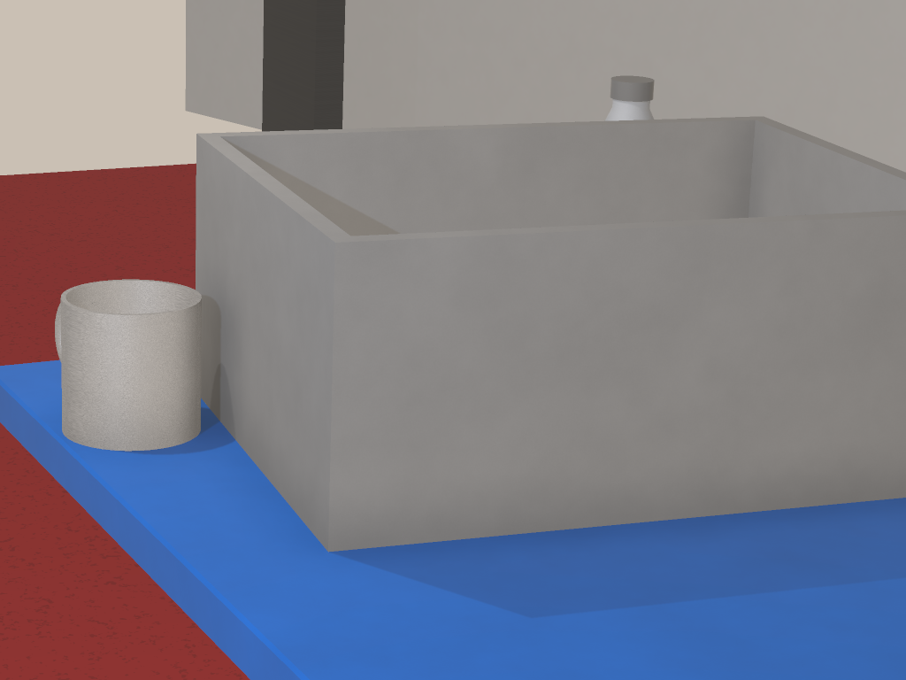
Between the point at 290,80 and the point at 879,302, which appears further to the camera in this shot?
the point at 290,80

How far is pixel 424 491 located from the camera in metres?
1.251

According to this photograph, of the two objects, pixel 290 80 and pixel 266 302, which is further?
pixel 290 80

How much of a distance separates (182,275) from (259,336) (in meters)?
3.787

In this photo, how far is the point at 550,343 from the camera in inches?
49.31

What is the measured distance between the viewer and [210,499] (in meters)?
1.312

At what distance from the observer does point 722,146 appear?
62.24 inches

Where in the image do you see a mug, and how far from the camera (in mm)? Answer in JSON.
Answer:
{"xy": [130, 364], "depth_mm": 1375}

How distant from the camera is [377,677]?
108.6cm

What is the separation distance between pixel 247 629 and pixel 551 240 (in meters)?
0.266

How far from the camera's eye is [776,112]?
5387mm

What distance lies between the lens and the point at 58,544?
3506 mm

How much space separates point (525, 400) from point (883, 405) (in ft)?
0.735

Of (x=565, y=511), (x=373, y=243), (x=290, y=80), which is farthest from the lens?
(x=290, y=80)

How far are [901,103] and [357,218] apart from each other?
3800 mm

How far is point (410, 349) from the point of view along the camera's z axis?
1225mm

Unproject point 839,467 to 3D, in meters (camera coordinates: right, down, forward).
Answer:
(0.223, 0.073, 1.337)

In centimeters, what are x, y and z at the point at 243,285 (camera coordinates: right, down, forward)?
(-12.4, -3.2, 137.6)
